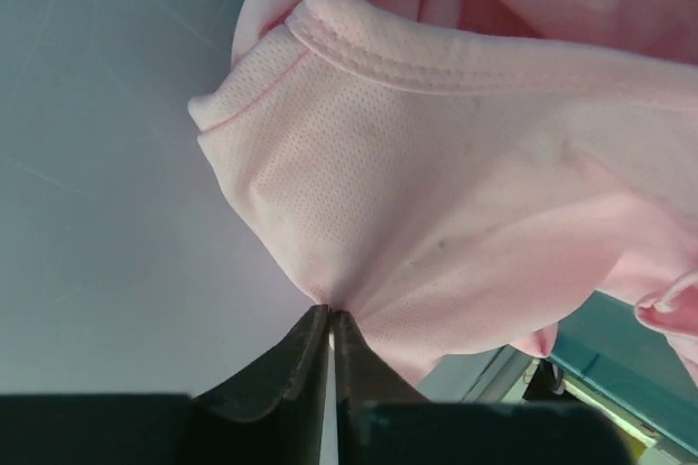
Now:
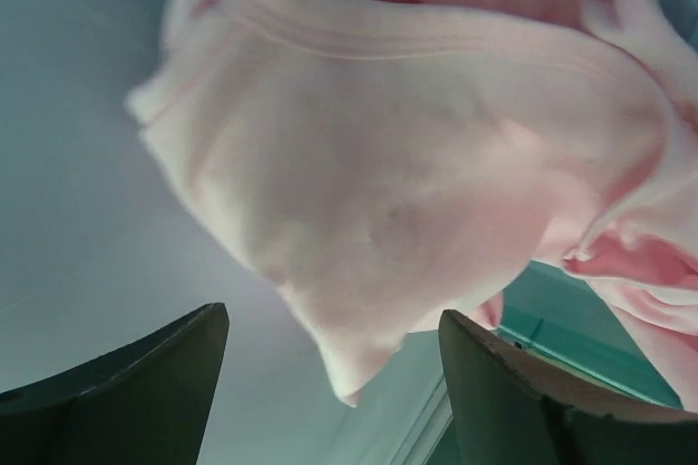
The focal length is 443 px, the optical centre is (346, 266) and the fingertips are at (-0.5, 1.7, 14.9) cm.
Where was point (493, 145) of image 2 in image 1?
[571, 187]
